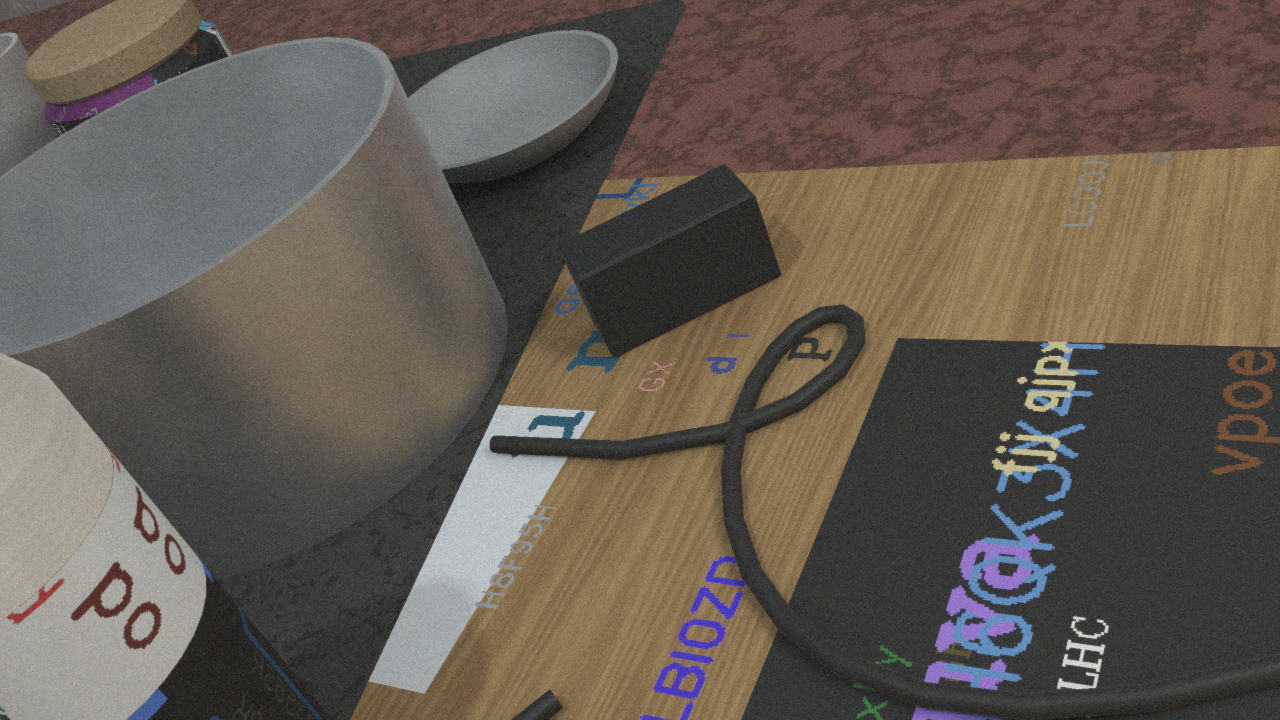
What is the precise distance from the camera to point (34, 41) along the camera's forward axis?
4.137 m

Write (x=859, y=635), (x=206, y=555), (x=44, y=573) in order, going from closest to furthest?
1. (x=44, y=573)
2. (x=859, y=635)
3. (x=206, y=555)

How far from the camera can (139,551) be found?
0.234 metres

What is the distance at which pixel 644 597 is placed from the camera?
317mm

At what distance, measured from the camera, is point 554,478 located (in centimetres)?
36.4

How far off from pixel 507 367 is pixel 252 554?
100 mm

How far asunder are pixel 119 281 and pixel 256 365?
0.533 feet

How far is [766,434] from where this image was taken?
1.140ft

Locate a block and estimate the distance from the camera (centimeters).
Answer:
[671,259], 38.5 centimeters

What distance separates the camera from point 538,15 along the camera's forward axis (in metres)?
2.787

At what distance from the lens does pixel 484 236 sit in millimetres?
487

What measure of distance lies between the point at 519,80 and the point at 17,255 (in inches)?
8.91

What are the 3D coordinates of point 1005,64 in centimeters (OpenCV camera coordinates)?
(57.3, -46.4, 195.7)

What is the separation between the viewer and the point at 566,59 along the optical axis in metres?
0.555

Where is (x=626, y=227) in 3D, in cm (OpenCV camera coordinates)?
(-0.4, -4.2, 39.1)

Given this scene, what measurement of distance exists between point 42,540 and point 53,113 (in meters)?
0.361

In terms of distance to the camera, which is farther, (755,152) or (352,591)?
(755,152)
